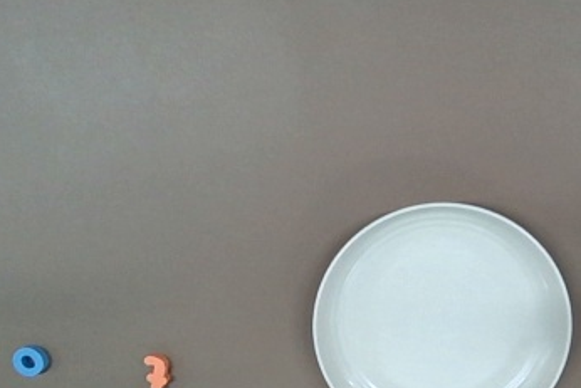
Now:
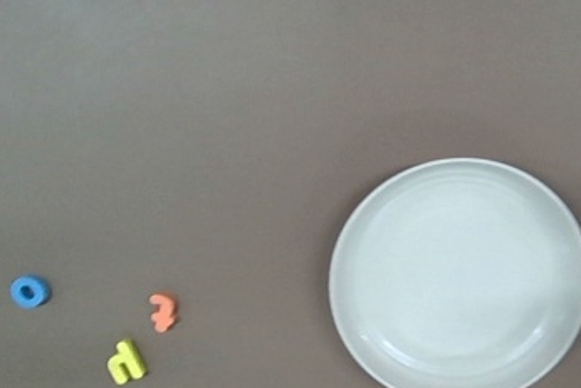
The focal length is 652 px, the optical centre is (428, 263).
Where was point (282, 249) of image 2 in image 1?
[267, 303]
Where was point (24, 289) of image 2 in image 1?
[25, 359]
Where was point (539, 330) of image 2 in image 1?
[527, 366]
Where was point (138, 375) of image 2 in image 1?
out of view
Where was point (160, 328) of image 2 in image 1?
out of view
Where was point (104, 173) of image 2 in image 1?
[93, 243]
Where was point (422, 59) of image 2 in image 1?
[386, 110]
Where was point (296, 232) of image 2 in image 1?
[279, 286]
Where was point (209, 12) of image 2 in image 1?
[179, 83]
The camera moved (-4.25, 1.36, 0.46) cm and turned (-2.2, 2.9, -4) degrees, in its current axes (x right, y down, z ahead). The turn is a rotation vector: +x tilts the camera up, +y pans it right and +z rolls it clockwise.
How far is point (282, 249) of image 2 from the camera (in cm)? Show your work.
Match in image 1: (267, 303)
Lens distortion: small
With the camera's turn undone = (267, 303) rotated by (2.2, -2.9, 4) degrees = (230, 266)
Parallax in x = 230 - 282 = -52 px
Pixels from centre = 230 - 428 = -198 px
Depth = (focal length * move right - pixels from centre * move ahead) / parallax = (652 * (-4.25) - (-198) * 0.46) / (-52) = (-2771 - (-91.08)) / (-52) = -2679.92 / (-52) = 51.5 cm
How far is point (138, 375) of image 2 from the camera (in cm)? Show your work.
Match in image 1: out of view, so can't triangulate
Depth: about 52.4 cm
